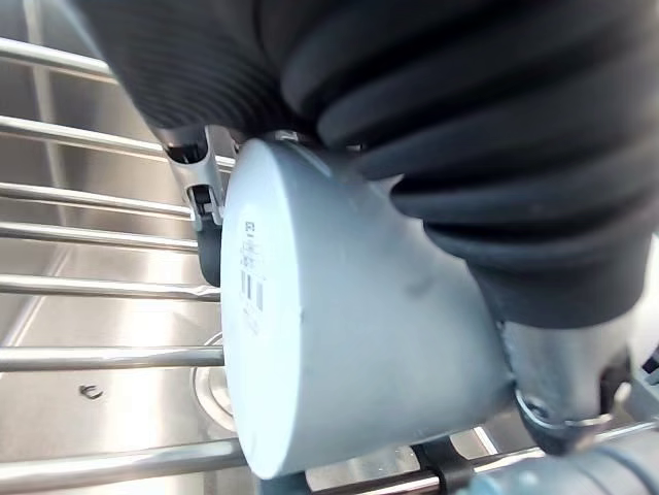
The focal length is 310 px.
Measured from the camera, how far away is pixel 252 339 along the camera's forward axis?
87 mm

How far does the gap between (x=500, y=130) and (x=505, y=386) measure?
0.067 meters

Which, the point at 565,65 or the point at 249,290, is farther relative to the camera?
the point at 249,290

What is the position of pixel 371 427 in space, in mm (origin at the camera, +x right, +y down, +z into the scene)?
(8, 40, 73)

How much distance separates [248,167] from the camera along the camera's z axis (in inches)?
3.33

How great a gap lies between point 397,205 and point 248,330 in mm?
57

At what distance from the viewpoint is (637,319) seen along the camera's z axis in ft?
0.250

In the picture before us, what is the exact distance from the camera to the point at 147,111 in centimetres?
8.5

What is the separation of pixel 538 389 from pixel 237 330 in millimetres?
87

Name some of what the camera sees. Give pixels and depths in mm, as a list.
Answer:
- white cup (340, 321): 67 mm

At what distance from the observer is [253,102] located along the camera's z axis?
0.241 feet

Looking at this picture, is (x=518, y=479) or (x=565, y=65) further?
(x=518, y=479)

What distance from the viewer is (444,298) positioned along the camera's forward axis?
76 mm

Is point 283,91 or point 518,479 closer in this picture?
point 283,91

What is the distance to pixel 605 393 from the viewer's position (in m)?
0.076

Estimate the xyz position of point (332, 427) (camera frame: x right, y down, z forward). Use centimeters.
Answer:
(-0.1, 3.9, 7.0)

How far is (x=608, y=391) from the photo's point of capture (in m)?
0.076

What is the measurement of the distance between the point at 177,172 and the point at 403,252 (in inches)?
4.45
